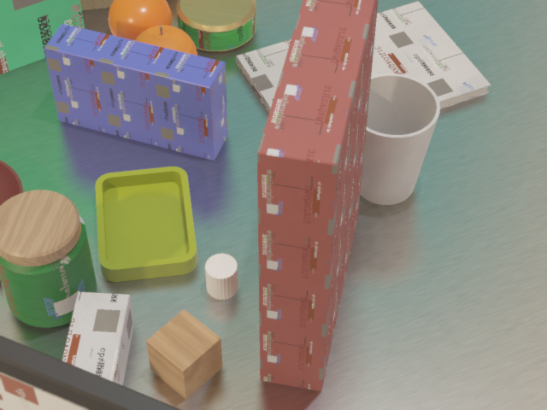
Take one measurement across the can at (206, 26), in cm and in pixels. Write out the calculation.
Actual size ≈ 8.2 cm
Opposite edges: (178, 26), (255, 26)
Size in pixels = 255 − 178 = 77 px
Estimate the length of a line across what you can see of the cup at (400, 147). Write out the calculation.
Actual size ≈ 11.8 cm
Opposite edges: (395, 203), (407, 76)
Size in pixels = √((407 − 395)² + (203 − 76)²) = 128 px
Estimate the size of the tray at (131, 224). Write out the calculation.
Actual size ≈ 8.5 cm
Opposite edges: (97, 229), (192, 218)
Size in pixels = √((192 − 97)² + (229 − 218)²) = 96 px
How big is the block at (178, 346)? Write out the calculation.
Actual size ≈ 5.9 cm
Opposite edges: (161, 327), (208, 379)
Size in pixels = √((208 − 161)² + (379 − 327)²) = 70 px
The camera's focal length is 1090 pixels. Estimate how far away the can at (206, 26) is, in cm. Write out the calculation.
Depth = focal length × actual size / size in pixels = 1090 × 8.2 / 77 = 116.1 cm
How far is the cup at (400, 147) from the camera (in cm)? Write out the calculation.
Depth = focal length × actual size / size in pixels = 1090 × 11.8 / 128 = 100.5 cm
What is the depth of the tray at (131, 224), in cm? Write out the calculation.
Depth = focal length × actual size / size in pixels = 1090 × 8.5 / 96 = 96.5 cm
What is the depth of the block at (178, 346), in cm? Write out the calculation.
Depth = focal length × actual size / size in pixels = 1090 × 5.9 / 70 = 91.9 cm
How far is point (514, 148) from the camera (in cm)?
106.3
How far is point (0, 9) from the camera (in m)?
1.08
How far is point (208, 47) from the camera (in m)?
1.15
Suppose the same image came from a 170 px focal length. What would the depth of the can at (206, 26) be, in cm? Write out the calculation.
Depth = focal length × actual size / size in pixels = 170 × 8.2 / 77 = 18.1 cm
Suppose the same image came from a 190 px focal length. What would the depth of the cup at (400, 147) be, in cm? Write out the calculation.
Depth = focal length × actual size / size in pixels = 190 × 11.8 / 128 = 17.5 cm
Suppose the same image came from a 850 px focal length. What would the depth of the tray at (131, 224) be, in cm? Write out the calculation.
Depth = focal length × actual size / size in pixels = 850 × 8.5 / 96 = 75.3 cm
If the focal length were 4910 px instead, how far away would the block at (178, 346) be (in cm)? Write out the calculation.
Depth = focal length × actual size / size in pixels = 4910 × 5.9 / 70 = 413.8 cm
